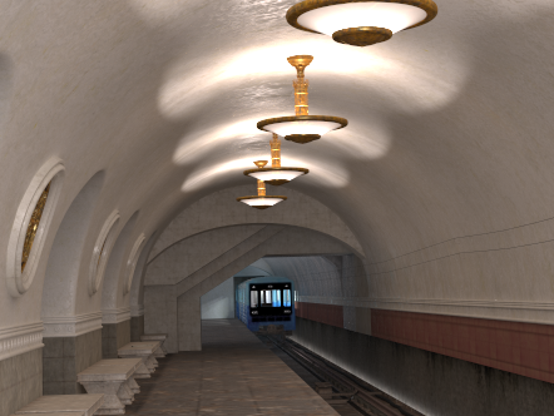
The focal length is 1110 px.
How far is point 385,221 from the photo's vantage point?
2172 cm

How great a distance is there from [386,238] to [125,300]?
5403 mm

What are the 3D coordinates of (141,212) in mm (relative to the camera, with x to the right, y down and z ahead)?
(-2305, 73, 18891)

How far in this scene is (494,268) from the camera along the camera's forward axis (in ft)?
49.6

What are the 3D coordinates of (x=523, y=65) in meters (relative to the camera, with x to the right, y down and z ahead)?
(2.22, -1.28, 9.97)

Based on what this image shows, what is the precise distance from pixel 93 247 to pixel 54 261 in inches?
42.1

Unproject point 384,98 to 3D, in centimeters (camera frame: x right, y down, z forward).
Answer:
(133, -136, 1374)

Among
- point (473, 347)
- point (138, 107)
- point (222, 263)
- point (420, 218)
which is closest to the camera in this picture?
point (138, 107)

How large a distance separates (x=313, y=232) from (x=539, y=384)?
1402 centimetres

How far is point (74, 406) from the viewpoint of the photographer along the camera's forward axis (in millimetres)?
9685

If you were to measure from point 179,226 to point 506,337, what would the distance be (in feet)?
42.1

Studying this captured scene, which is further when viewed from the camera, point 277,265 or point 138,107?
point 277,265

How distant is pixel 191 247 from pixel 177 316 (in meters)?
2.00

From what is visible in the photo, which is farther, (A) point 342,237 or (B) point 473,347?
(A) point 342,237

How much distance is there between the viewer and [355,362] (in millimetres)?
31324

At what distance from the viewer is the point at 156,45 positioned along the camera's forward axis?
9423 millimetres

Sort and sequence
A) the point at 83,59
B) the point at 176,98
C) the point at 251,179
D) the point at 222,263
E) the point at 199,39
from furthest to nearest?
the point at 222,263, the point at 251,179, the point at 176,98, the point at 199,39, the point at 83,59

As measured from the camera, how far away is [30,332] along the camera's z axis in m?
10.2

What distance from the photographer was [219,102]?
1403 cm

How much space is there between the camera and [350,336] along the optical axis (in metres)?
32.3

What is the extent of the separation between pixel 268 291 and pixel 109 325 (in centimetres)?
3022

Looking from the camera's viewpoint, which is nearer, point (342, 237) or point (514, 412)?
point (514, 412)

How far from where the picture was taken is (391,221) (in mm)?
21152
